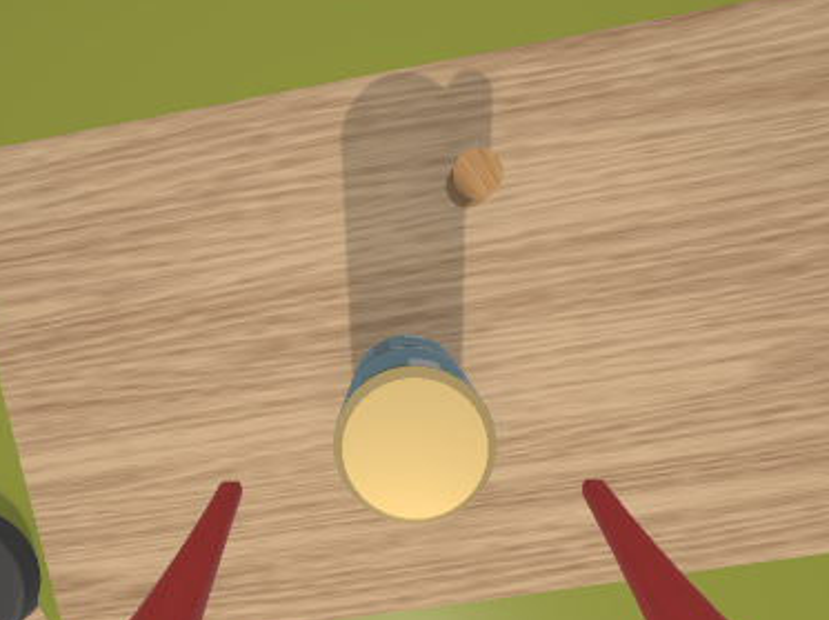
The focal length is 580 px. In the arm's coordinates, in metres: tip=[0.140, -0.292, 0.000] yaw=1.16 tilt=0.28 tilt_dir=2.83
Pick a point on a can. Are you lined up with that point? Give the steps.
Can: pixel (414, 434)
Where the gripper would land: (406, 432)
Error right in the picture: about 0.004 m
Error up in the picture: about -0.001 m
Picture right, in the arm's axes = (cos(yaw), sin(yaw)) = (cos(1.16), sin(1.16)) = (0.399, 0.917)
Picture up, in the arm's axes = (-sin(yaw), cos(yaw)) = (-0.917, 0.399)
Move = error right * picture right + error up * picture up = 0.004 * (0.399, 0.917) + (-0.001) * (-0.917, 0.399) = (0.003, 0.003) m
New position = tip + move = (0.140, -0.292) + (0.003, 0.003) = (0.143, -0.289) m
Distance to move = sqrt(0.003^2 + 0.003^2) = 0.004 m
Lined up (within 0.02 m)? 0.004 < 0.02, so yes
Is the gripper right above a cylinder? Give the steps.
Cylinder: pixel (474, 176)
Where the gripper would land: (406, 432)
Error right in the picture: about 0.037 m
Error up in the picture: about 0.111 m
Picture right, in the arm's axes = (cos(yaw), sin(yaw)) = (cos(1.16), sin(1.16)) = (0.399, 0.917)
Picture up, in the arm's axes = (-sin(yaw), cos(yaw)) = (-0.917, 0.399)
Move = error right * picture right + error up * picture up = 0.037 * (0.399, 0.917) + 0.111 * (-0.917, 0.399) = (-0.087, 0.078) m
New position = tip + move = (0.140, -0.292) + (-0.087, 0.078) = (0.053, -0.214) m
Distance to move = sqrt((-0.087)^2 + 0.078^2) = 0.117 m
Lined up (within 0.02 m)? 0.117 >= 0.02, so no
